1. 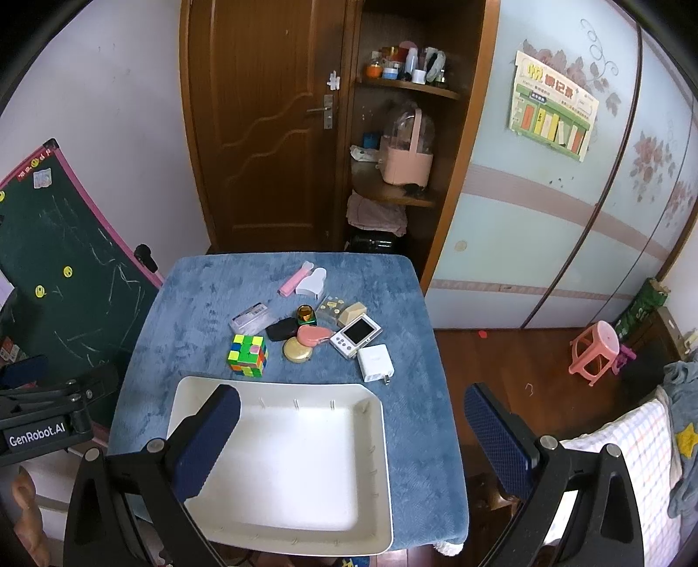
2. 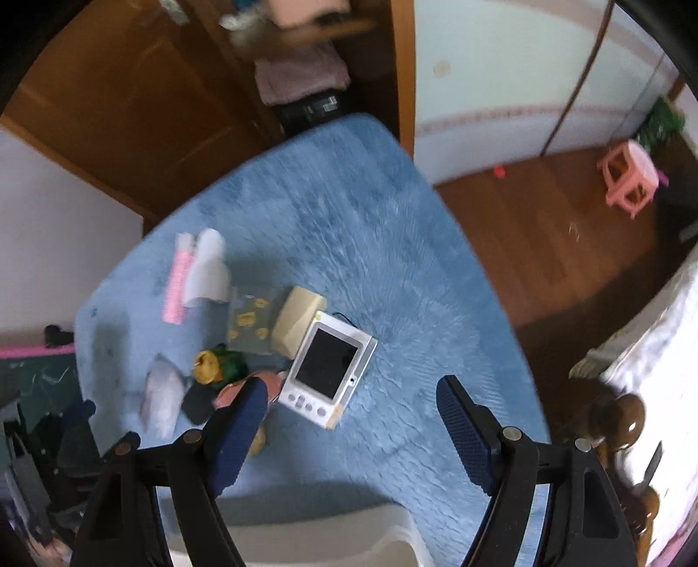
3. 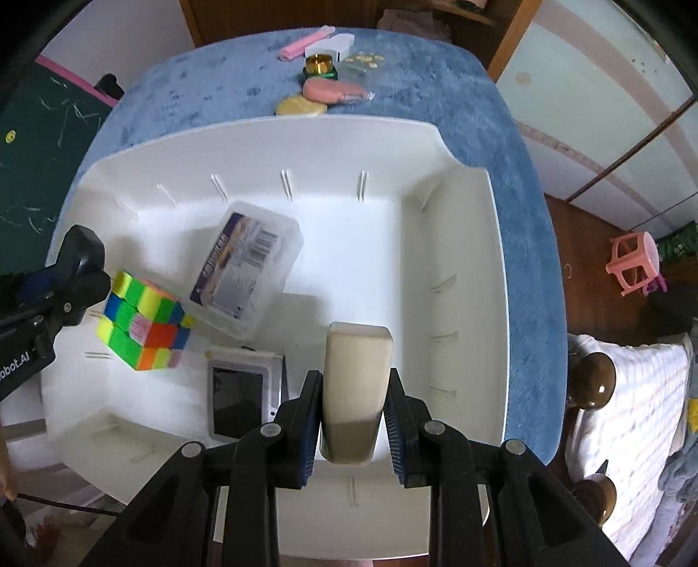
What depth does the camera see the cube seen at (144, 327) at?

That's 13.0 cm.

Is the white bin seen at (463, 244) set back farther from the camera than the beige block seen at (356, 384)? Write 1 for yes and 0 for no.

1

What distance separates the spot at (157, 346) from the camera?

14.2 cm, roughly.

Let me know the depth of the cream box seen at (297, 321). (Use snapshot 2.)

It's about 20.4 cm away.

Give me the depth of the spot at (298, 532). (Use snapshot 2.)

The depth is 18.4 cm.

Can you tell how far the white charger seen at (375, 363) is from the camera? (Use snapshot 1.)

Close to 45.1 cm.

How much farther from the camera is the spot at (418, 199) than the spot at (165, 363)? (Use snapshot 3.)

by 4.1 cm

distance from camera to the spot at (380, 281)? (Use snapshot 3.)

I'd say 19.5 cm.

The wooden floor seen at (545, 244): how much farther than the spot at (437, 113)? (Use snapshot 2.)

Looks like 27.4 cm.

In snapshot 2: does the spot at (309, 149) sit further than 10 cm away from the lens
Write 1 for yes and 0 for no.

1

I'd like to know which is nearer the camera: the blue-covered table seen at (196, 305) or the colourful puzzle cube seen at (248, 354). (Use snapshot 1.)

The colourful puzzle cube is closest.

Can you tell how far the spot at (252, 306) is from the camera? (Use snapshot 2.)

It's about 22.0 cm away.

